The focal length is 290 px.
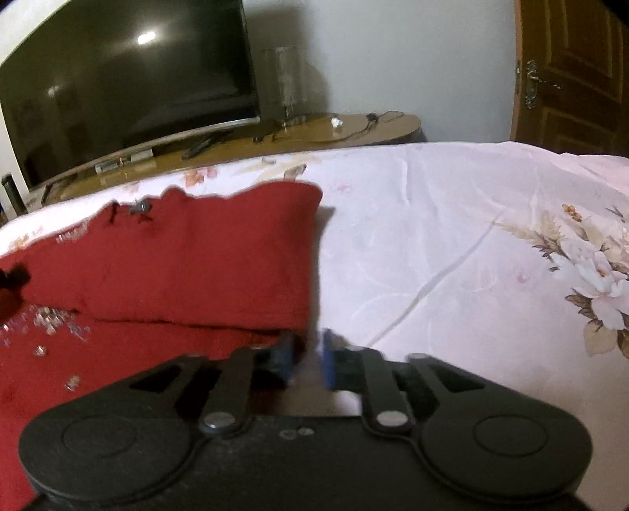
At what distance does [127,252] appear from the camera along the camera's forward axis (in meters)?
0.248

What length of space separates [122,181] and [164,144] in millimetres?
207

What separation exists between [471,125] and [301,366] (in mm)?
1313

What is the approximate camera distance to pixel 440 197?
0.921 ft

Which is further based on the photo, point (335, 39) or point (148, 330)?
point (335, 39)

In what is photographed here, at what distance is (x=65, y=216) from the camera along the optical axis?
39.5 centimetres

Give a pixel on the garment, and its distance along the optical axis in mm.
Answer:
(197, 256), 230 mm

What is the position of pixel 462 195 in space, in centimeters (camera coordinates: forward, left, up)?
(28.2, -17.3, 7.7)

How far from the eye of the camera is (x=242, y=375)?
3.04 inches

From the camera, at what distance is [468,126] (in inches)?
40.11

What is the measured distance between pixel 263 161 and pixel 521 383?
0.410 m

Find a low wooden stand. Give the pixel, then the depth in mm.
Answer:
[334, 130], 829 mm

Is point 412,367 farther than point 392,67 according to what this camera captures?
No

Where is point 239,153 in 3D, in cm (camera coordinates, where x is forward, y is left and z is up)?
(75.5, 18.8, 31.5)

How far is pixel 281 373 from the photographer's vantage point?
93 millimetres

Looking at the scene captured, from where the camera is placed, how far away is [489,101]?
3.051 ft

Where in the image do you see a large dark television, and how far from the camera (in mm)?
(118,79), 654 mm

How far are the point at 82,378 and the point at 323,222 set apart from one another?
0.774ft

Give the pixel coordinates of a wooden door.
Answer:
(570, 71)

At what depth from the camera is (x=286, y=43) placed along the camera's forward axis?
85.0 centimetres

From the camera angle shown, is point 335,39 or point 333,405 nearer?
point 333,405
